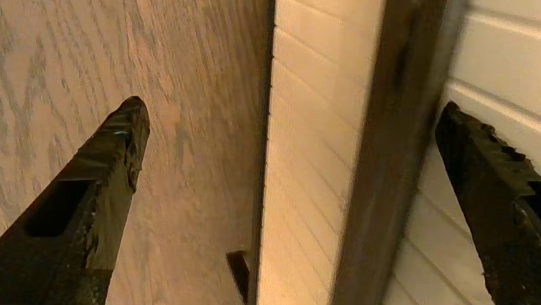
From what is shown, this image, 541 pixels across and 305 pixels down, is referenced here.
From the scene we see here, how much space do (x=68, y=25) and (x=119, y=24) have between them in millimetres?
42

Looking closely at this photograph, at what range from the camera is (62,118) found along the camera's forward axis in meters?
0.359

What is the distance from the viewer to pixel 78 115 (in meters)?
0.363

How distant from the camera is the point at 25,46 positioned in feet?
1.056

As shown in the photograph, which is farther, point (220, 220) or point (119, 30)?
point (220, 220)

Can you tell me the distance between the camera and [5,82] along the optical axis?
327mm

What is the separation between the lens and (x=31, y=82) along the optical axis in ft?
1.100

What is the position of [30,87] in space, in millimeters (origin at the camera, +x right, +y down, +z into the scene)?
(-208, -56, 337)

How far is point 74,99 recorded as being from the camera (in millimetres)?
356

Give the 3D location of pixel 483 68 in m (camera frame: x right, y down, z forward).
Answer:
(0.062, -0.024, 0.117)

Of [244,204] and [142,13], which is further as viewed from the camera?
[244,204]

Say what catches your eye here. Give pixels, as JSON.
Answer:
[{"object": "slot handle", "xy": [393, 134]}]

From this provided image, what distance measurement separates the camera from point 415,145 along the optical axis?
140 millimetres

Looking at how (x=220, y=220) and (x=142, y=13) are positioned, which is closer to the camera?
(x=142, y=13)

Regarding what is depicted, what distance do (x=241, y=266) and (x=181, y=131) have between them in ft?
0.636

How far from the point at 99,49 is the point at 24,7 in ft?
0.211

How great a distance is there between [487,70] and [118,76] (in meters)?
0.323

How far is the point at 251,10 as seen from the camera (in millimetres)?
385
